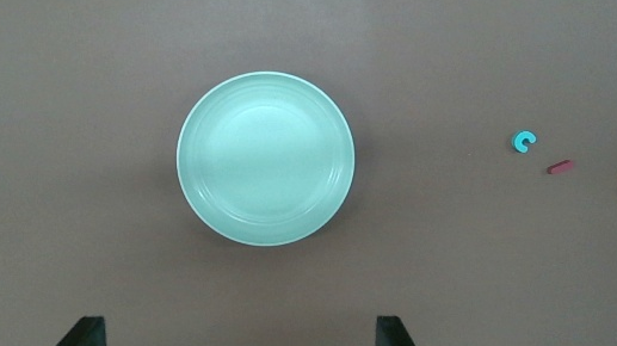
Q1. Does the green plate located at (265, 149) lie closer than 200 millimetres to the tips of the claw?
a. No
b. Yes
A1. a

